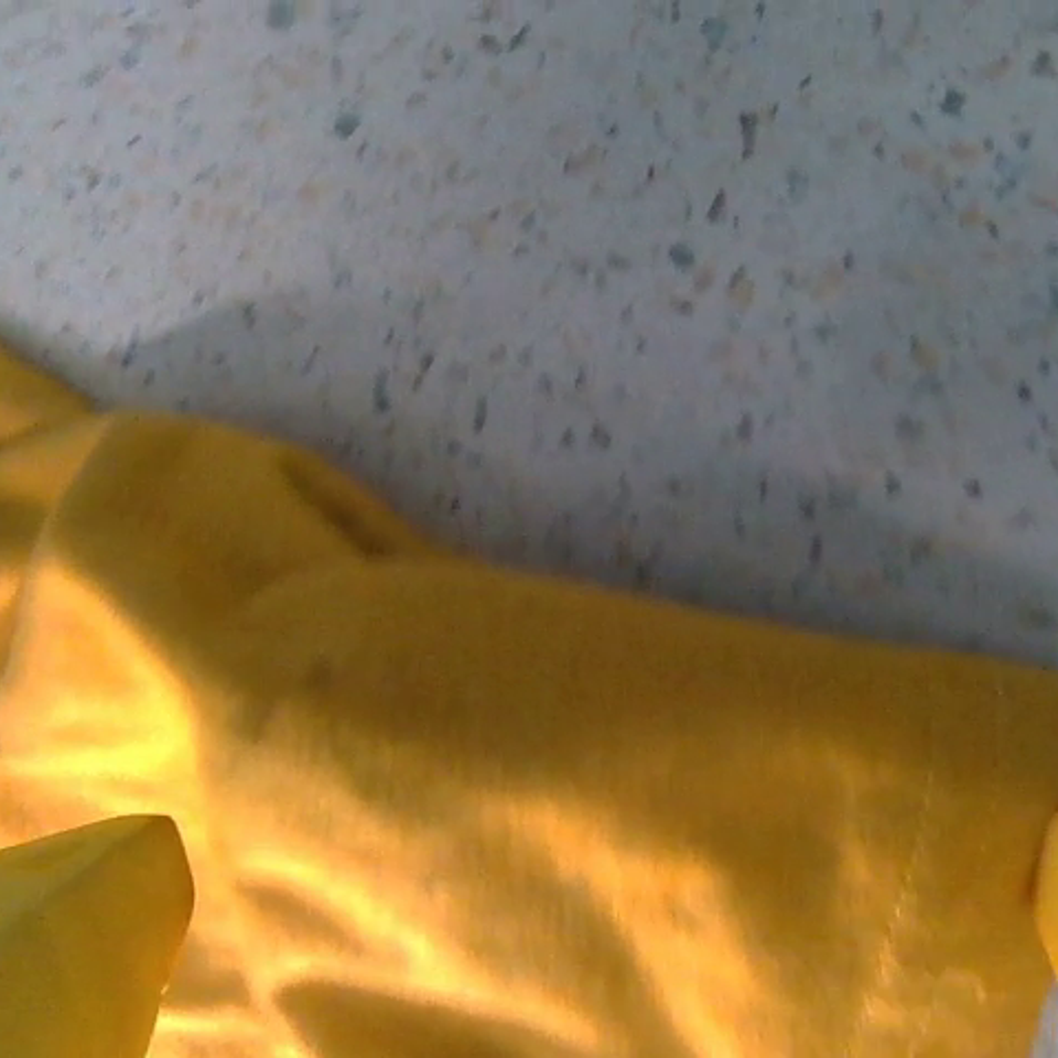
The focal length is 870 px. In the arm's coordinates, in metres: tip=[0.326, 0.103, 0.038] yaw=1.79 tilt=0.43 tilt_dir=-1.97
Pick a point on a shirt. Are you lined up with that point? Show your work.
Shirt: at (616, 750)
Going straight down, the gripper lands at: (626, 831)
Error right in the image ≈ -0.002 m
Error up in the image ≈ 0.009 m
Image right, in the arm's axes = (cos(yaw), sin(yaw)) = (cos(1.79), sin(1.79)) = (-0.217, 0.976)
Image up, in the arm's axes = (-sin(yaw), cos(yaw)) = (-0.976, -0.217)
Move = error right * image right + error up * image up = -0.002 * (-0.217, 0.976) + 0.009 * (-0.976, -0.217) = (-0.008, -0.004) m
Goal = tip + move = (0.326, 0.103) + (-0.008, -0.004) = (0.318, 0.099) m
Length of the move = sqrt((-0.008)^2 + (-0.004)^2) = 0.009 m
Lined up (within 0.02 m)? 0.009 < 0.02, so yes
